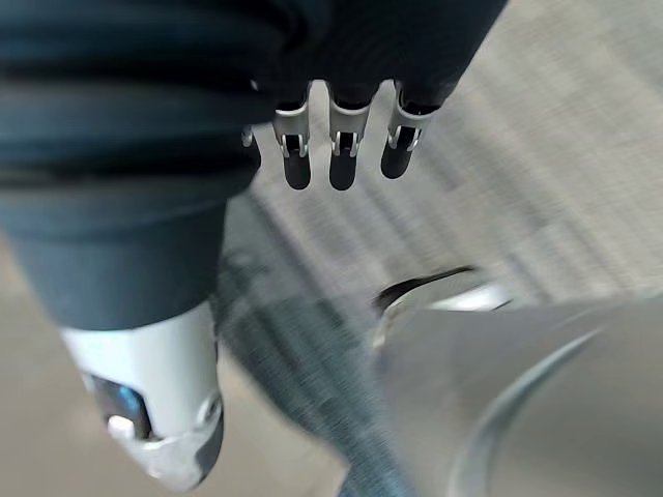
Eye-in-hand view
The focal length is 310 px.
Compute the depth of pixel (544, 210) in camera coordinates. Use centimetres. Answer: 55.5 cm
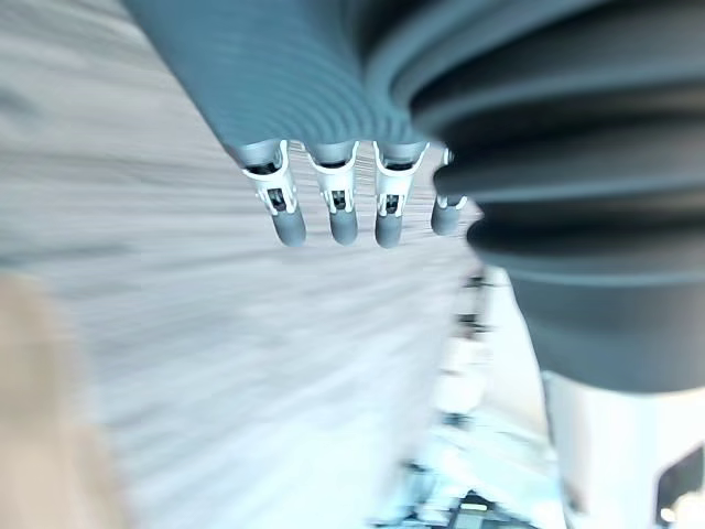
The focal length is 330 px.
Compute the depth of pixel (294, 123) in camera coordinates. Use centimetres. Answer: 8.3 cm
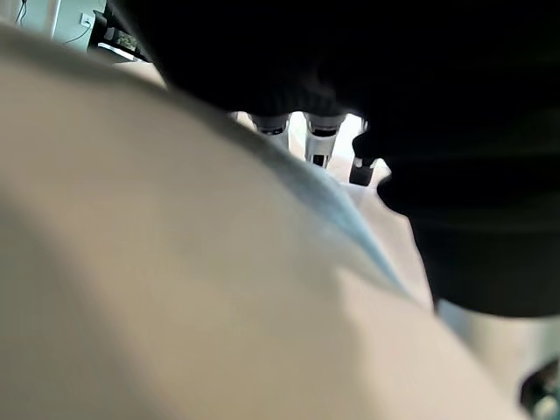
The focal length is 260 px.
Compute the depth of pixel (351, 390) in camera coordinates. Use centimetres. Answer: 7.3 cm
